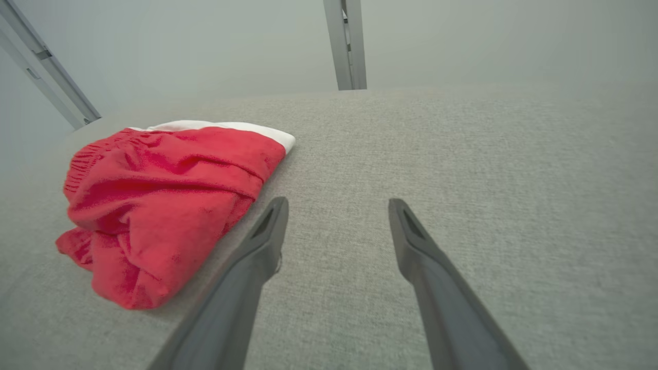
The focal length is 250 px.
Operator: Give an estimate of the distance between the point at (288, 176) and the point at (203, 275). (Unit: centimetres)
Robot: roughly 10 centimetres
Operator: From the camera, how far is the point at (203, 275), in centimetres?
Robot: It's roughly 16 centimetres from the lens.
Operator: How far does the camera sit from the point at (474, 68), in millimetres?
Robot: Depth: 549 millimetres.
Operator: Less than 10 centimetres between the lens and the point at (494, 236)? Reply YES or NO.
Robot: NO
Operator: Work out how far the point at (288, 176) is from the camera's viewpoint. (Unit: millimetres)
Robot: About 219 millimetres from the camera.
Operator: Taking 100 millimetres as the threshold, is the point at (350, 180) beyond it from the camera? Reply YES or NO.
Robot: YES
